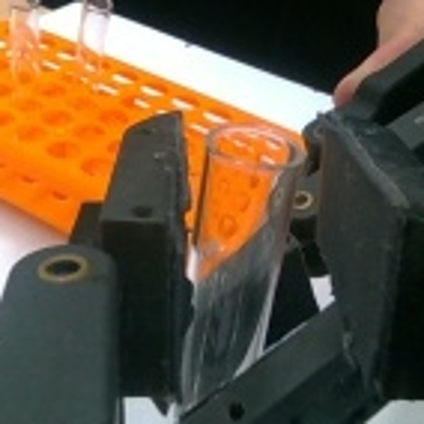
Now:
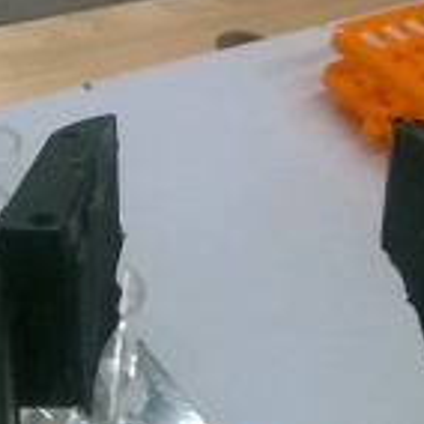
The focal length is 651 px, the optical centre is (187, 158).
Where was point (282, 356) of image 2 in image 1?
out of view
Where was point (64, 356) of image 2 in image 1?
on the gripper
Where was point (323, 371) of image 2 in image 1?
out of view
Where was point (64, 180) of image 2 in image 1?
on the gripper
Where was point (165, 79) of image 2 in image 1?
out of view
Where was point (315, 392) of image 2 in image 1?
out of view
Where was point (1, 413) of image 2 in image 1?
on the gripper
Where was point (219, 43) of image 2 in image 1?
out of view
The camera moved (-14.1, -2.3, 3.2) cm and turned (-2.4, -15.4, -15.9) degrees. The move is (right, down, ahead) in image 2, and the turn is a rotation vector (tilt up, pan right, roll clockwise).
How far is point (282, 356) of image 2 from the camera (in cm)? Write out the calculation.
Same point in image 1: out of view, so can't triangulate
Estimated depth ≈ 25.6 cm
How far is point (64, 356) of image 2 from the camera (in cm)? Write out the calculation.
Same point in image 1: it moves with the camera, so can't triangulate
Estimated depth ≈ 8.0 cm
